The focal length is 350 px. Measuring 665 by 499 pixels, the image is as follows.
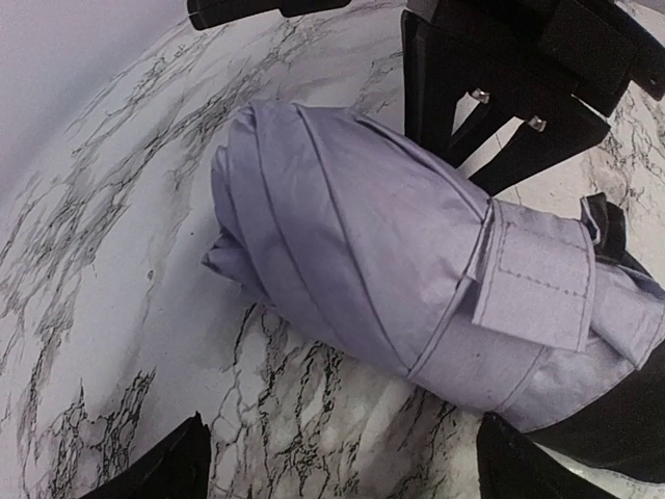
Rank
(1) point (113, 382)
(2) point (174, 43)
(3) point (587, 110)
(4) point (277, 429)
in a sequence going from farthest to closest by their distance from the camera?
(2) point (174, 43), (1) point (113, 382), (4) point (277, 429), (3) point (587, 110)

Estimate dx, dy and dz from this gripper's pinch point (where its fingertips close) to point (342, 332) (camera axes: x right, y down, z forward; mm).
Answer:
(0, -32, 3)

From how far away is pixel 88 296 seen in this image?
18.1 cm

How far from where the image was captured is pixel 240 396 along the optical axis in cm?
13.9

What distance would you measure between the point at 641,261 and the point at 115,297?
28.4 cm

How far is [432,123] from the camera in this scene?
0.342 feet

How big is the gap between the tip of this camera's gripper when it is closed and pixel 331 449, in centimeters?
3.7

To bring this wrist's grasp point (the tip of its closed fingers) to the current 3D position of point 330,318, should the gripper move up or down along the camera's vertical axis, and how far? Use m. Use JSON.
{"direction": "up", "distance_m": 0.036}

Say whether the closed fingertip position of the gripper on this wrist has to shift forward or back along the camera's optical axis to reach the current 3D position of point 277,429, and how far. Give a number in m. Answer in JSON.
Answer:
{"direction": "forward", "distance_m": 0.037}

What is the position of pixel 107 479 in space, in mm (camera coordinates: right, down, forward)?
(-118, 114, 127)

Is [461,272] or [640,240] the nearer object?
[461,272]

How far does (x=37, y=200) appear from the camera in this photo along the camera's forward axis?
0.251 metres

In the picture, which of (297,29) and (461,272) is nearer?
(461,272)

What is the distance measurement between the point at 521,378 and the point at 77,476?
21.7 centimetres

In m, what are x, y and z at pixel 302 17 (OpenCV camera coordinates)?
(-0.036, -0.236, 0.291)

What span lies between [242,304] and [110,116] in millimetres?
274

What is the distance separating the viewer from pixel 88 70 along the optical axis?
0.323 m

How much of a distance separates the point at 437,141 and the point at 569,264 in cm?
6.0

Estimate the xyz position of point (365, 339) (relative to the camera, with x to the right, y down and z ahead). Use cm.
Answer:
(0.7, 2.2, 9.3)

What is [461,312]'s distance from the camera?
81 mm

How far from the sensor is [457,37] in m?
0.075

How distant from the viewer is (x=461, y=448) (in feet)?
0.373

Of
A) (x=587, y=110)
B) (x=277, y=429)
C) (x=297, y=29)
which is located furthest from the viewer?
(x=297, y=29)

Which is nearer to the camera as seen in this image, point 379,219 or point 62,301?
point 379,219

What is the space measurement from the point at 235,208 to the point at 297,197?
19 mm

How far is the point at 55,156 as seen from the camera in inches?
11.04

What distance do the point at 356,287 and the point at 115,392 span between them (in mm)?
151
